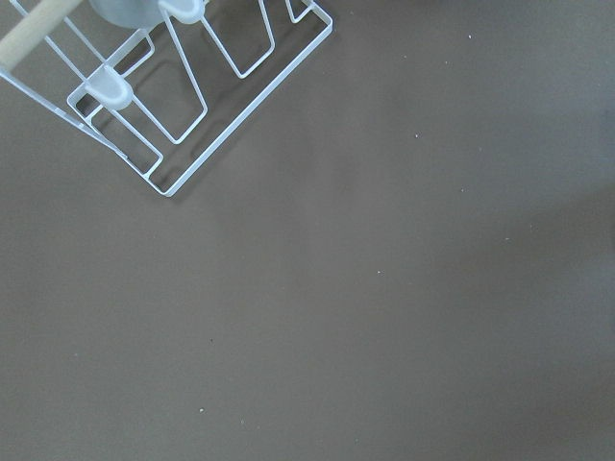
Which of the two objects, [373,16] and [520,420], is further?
[373,16]

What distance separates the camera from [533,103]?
0.421 m

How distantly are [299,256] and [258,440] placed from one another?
0.547 ft

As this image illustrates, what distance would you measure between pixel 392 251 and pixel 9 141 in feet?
1.228

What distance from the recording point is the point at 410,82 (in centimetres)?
42.3

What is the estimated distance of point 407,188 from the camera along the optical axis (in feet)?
1.361

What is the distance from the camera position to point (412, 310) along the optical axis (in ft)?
1.330

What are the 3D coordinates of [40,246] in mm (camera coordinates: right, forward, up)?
(-247, 412, -12)

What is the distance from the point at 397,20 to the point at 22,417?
505 mm

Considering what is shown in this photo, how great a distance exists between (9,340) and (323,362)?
0.286 meters

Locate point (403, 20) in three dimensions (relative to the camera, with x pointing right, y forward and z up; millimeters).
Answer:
(91, 428, 204)

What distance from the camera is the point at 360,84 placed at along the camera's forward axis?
1.389 ft

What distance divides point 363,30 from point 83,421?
17.48 inches

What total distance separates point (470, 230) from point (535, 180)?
0.257 ft

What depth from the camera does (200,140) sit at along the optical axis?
1.376 ft

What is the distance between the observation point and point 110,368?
0.402 m

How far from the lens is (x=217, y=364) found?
1.320ft

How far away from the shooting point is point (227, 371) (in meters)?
0.402

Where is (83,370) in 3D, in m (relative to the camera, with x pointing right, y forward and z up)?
(-0.203, 0.402, -0.124)

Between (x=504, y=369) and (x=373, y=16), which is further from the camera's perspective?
(x=373, y=16)
